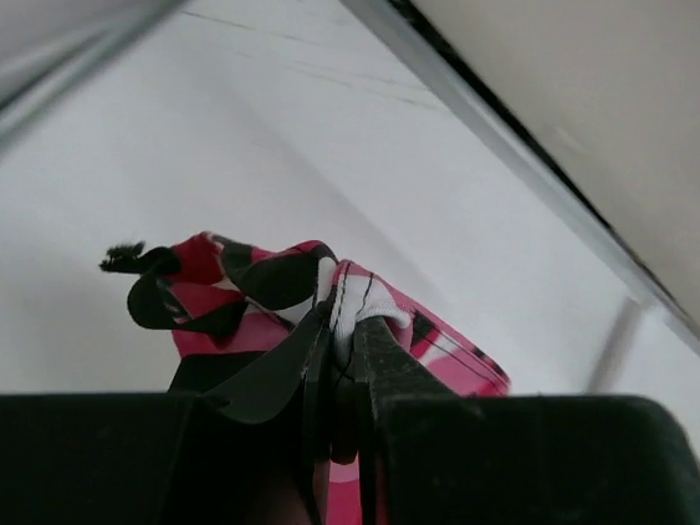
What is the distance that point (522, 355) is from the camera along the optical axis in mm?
487

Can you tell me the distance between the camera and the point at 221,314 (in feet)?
0.73

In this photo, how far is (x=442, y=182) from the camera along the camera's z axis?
0.48 m

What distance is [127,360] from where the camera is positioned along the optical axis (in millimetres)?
358

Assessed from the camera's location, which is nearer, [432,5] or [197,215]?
[197,215]

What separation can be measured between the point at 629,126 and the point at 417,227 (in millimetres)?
234

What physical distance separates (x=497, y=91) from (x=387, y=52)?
13.6 cm

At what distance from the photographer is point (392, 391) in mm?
79

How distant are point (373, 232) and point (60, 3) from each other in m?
0.30

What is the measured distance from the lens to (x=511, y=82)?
51.1 centimetres

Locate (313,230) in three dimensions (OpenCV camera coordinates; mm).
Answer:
(-31, -28, 427)

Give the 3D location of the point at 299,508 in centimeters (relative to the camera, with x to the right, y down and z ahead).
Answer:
(-0.7, 3.4, 6.7)

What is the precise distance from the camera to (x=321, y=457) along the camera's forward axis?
0.10 meters

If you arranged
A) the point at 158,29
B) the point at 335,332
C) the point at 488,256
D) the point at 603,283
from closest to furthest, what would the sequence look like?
the point at 335,332, the point at 158,29, the point at 488,256, the point at 603,283

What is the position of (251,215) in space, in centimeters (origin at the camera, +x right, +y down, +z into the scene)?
(-8.2, -3.9, 40.8)

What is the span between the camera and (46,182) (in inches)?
14.05

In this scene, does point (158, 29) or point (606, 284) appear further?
point (606, 284)

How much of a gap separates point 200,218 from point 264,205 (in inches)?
2.09

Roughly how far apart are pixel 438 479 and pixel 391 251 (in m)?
0.42

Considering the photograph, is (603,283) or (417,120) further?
(603,283)

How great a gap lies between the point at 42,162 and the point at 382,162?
0.28 m

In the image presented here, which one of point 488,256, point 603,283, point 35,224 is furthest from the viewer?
point 603,283

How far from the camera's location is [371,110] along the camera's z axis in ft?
1.54
